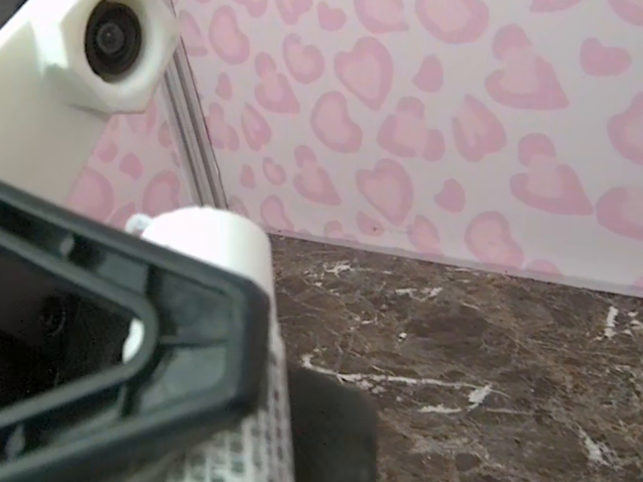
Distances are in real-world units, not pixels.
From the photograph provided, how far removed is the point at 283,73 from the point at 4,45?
0.665 meters

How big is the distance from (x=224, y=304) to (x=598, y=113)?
586 mm

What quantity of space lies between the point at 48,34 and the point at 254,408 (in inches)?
4.22

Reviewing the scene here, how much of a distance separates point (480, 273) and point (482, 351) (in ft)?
0.366

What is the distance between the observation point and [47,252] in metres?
0.094

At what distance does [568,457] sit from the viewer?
499 mm

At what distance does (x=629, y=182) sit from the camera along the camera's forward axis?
623 millimetres

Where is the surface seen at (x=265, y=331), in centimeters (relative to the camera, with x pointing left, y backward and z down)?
(0.8, -8.8, 1.0)

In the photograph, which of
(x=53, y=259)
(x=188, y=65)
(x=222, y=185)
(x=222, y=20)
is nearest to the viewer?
(x=53, y=259)

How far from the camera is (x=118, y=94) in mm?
162

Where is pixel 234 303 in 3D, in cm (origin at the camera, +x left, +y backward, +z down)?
(1.2, -8.7, 0.7)

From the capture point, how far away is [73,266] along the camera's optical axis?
9.4 cm

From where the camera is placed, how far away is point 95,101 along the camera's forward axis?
0.525 ft

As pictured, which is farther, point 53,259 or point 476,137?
point 476,137

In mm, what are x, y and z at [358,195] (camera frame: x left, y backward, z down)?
(-37, -807, -53)

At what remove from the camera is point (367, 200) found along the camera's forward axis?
803 mm

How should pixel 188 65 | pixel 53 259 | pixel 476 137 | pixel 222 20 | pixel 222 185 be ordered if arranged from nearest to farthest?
1. pixel 53 259
2. pixel 476 137
3. pixel 222 20
4. pixel 188 65
5. pixel 222 185

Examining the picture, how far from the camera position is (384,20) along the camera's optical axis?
68.3cm

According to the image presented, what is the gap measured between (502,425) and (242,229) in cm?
45.6

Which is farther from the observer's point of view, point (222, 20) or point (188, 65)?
point (188, 65)

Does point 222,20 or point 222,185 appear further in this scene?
point 222,185

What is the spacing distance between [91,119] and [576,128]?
53.9 centimetres

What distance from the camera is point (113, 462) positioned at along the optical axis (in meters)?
0.083
